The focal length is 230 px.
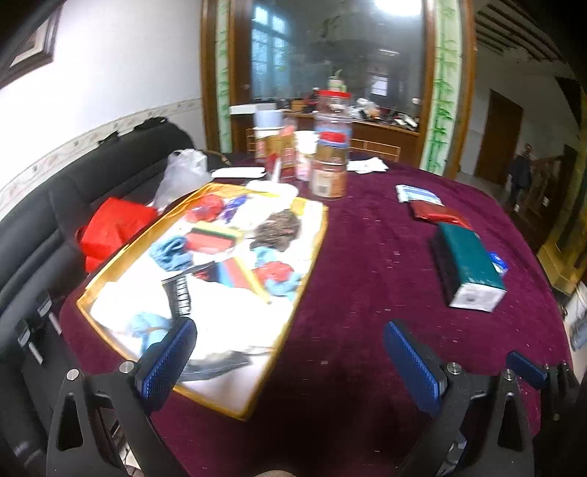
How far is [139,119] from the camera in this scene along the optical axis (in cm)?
104.9

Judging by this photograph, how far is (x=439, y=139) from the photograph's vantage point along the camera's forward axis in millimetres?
1064

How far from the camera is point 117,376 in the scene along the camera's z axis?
0.172 feet

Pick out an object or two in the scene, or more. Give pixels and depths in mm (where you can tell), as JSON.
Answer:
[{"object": "green tissue pack", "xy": [468, 264], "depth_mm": 233}, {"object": "red bag", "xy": [114, 231], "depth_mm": 613}, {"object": "black sofa", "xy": [55, 206]}, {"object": "yellow tray", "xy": [316, 253]}]

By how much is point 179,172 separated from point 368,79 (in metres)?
1.198

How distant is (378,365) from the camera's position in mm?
195

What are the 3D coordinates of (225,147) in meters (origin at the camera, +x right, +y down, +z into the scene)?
(-0.519, -0.849, 1.629)

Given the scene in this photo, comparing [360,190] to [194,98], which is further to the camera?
[194,98]

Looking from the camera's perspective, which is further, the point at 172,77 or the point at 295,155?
the point at 172,77

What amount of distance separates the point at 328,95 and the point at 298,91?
3.420ft

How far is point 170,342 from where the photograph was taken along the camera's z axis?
80 millimetres

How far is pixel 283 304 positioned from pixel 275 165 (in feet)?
1.160

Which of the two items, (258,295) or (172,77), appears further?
(172,77)

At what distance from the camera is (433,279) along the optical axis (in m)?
0.287

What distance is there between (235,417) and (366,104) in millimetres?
1427

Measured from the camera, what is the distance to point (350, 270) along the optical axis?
11.89 inches

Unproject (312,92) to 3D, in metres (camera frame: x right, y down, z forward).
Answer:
(0.144, -1.040, 1.195)

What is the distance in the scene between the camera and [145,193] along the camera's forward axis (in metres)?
0.977
